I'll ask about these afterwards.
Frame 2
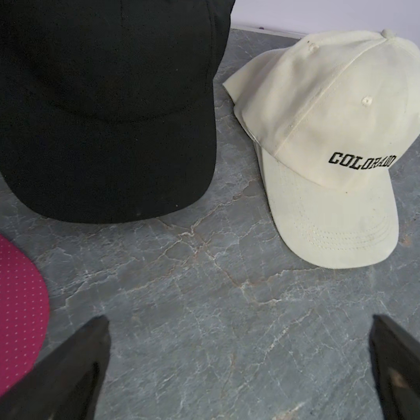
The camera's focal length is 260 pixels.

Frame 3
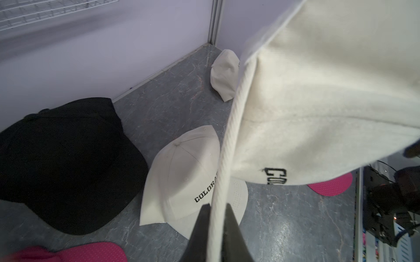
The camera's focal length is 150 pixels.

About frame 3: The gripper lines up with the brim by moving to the left.
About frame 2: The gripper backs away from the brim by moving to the left.
